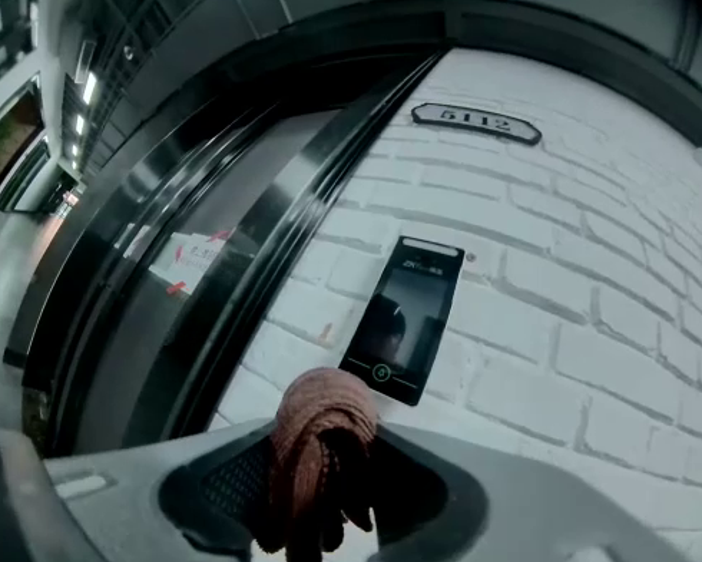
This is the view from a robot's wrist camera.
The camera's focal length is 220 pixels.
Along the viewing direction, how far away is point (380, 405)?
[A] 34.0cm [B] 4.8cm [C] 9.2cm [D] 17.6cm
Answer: [D]
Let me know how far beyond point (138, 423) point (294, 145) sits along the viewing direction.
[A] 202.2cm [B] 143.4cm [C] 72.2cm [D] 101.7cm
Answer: [C]
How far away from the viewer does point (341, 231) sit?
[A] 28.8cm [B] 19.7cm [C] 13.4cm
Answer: [A]
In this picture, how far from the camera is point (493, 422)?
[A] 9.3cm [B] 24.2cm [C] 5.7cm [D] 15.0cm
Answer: [D]
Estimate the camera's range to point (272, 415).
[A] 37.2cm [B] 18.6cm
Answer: [B]
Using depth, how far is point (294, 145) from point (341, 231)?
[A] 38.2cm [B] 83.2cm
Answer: [B]
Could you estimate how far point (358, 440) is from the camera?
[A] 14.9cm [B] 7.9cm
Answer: [B]
